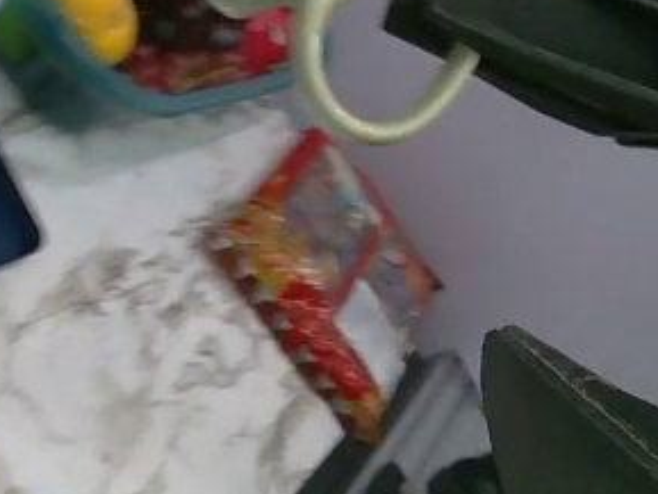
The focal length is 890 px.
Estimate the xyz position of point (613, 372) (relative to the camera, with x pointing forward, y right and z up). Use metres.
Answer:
(0.885, 0.274, -0.121)

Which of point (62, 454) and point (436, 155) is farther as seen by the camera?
point (436, 155)

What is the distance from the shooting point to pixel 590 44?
8.84 inches

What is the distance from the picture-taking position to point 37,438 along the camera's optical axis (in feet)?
1.590

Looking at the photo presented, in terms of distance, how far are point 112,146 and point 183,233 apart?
0.083m

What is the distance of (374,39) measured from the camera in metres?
0.865

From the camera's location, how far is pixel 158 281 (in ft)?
2.034

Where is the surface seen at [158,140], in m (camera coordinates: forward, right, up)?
(0.686, -0.133, 0.083)

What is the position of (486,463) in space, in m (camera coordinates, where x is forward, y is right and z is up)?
(0.639, 0.109, -0.152)

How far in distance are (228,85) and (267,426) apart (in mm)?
253

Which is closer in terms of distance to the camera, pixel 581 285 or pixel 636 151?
pixel 636 151

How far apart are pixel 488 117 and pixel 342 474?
1.189 feet

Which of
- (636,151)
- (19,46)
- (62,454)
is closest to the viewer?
(62,454)

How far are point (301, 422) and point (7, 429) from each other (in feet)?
0.881

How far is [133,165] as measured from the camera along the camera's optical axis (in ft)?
2.134

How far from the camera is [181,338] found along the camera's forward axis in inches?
24.28

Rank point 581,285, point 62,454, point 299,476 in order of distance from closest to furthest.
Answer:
1. point 62,454
2. point 299,476
3. point 581,285

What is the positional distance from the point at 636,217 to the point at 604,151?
68mm

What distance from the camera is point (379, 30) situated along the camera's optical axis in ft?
2.829

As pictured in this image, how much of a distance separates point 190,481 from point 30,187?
8.39 inches

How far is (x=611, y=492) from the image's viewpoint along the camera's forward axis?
96 mm

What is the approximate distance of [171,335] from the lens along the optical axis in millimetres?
609

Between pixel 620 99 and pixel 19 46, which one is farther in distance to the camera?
pixel 19 46
